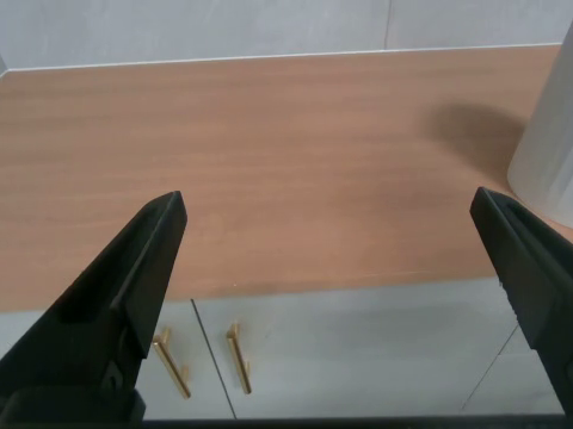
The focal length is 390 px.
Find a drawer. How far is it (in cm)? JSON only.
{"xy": [383, 350], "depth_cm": 50.0}
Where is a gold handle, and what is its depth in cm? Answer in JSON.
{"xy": [179, 375], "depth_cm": 47.6}
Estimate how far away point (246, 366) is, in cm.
49.3
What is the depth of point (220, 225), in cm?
43.3
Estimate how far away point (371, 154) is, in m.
0.53
